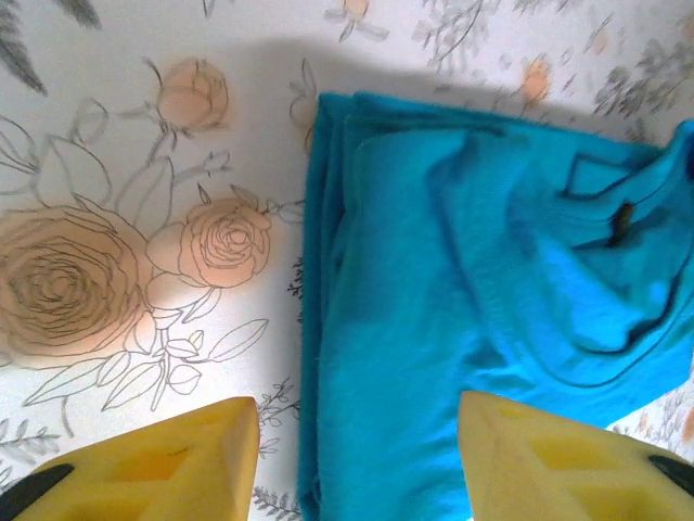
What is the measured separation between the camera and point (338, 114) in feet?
0.40

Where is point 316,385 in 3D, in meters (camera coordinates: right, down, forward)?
(-0.011, 0.041, 0.138)

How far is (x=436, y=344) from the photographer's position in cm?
13.1

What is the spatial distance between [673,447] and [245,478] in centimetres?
42.2

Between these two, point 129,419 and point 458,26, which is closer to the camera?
point 129,419

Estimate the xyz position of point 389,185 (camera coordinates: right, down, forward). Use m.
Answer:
(0.010, -0.020, 0.112)

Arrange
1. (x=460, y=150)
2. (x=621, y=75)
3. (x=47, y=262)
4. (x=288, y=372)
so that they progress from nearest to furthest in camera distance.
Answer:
(x=47, y=262), (x=460, y=150), (x=288, y=372), (x=621, y=75)

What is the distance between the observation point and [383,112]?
120 millimetres

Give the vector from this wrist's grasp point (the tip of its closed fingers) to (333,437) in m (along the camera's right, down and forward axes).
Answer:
(-0.007, 0.018, 0.030)

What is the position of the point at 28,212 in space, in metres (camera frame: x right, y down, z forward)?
(-0.074, -0.011, 0.096)

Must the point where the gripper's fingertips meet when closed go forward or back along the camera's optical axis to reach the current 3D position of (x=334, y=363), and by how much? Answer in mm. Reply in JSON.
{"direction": "forward", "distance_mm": 23}

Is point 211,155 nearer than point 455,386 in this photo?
Yes

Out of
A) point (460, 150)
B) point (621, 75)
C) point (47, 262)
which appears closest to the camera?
point (47, 262)

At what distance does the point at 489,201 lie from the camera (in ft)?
0.42

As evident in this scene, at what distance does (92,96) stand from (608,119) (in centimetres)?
22.2

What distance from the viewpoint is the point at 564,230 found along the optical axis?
0.16m

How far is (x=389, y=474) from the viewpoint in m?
0.14

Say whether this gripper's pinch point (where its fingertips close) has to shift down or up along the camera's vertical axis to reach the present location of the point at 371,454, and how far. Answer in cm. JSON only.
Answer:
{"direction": "down", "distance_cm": 2.7}

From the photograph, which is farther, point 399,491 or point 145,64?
point 399,491

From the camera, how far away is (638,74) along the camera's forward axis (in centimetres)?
21.4

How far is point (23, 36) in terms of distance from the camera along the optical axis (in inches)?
3.54

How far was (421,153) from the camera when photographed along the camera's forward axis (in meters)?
0.12

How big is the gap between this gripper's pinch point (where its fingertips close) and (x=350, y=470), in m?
0.05

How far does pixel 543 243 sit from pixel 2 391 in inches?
6.27

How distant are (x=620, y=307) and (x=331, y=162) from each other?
126 mm

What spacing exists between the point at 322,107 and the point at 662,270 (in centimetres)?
17.1

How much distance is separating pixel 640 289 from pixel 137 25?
20.3 centimetres
